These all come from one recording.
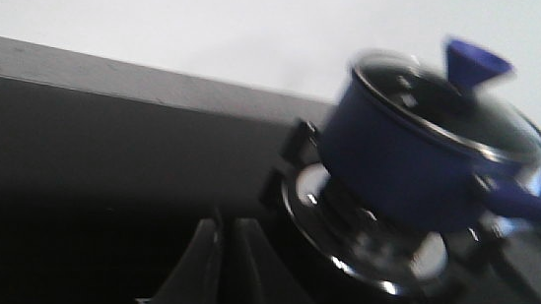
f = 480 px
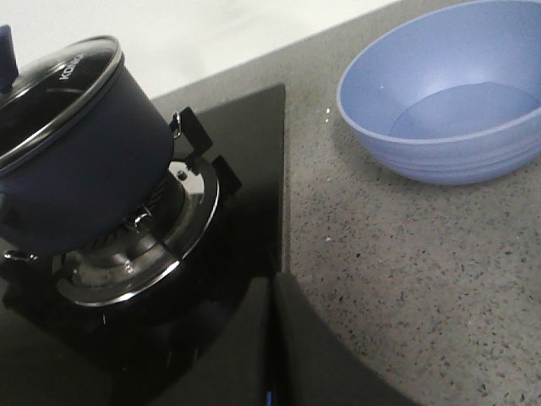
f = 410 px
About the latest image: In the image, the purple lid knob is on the left.
